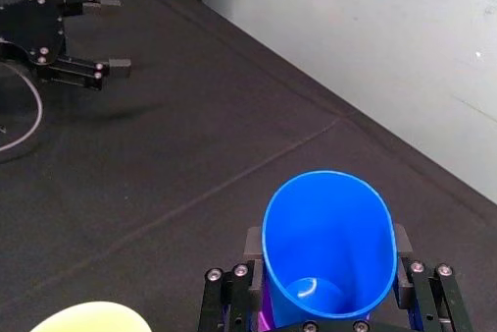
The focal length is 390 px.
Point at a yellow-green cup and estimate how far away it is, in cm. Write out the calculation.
Position in the image: (93, 327)
Opposite edges: (35, 327), (149, 327)
Size in pixels = 149 - 35 = 114 px
Real size: about 5.1 cm
Depth = focal length * real size / size in pixels = 390 * 5.1 / 114 = 17.4 cm
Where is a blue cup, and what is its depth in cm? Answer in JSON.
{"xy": [328, 234], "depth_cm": 19.1}
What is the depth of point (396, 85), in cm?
77.7
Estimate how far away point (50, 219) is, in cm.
31.2
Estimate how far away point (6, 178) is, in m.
0.334
